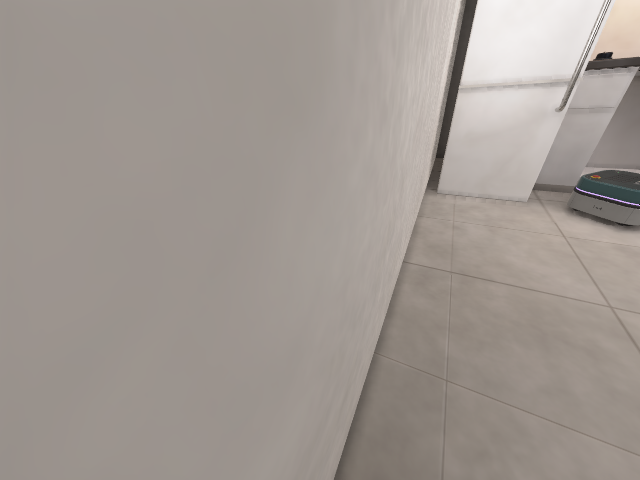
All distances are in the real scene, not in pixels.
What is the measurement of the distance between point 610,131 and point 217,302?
3.43 m

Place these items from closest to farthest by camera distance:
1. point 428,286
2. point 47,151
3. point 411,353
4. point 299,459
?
point 47,151 → point 299,459 → point 411,353 → point 428,286

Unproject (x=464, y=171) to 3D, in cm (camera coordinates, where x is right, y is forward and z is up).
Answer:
(118.8, 192.4, 56.3)

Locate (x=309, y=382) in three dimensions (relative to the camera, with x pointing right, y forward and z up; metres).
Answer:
(-0.013, 0.293, -0.178)

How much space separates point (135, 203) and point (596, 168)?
3492 mm

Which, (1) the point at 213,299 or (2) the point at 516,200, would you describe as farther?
(2) the point at 516,200

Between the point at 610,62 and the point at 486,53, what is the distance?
2.601 ft

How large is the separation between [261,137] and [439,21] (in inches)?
39.30

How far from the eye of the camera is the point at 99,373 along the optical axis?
8.5 cm

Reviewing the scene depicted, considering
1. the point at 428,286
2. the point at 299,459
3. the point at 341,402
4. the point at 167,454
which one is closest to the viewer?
the point at 167,454

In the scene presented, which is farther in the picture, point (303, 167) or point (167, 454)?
point (303, 167)

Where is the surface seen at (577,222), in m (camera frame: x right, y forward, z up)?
(1.716, 1.561, 0.117)

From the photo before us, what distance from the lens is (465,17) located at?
234.9cm

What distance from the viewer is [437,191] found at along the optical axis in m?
2.10

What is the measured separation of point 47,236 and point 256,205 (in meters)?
0.09

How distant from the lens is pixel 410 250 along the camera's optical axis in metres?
1.42

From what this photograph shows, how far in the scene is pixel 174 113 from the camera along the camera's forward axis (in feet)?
0.30

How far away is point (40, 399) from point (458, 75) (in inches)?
138.85

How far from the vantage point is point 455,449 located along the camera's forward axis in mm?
642

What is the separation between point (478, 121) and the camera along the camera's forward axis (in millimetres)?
1724

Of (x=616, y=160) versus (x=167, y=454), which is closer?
(x=167, y=454)

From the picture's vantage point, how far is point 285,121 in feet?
0.50

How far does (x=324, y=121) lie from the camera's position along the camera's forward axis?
199 millimetres
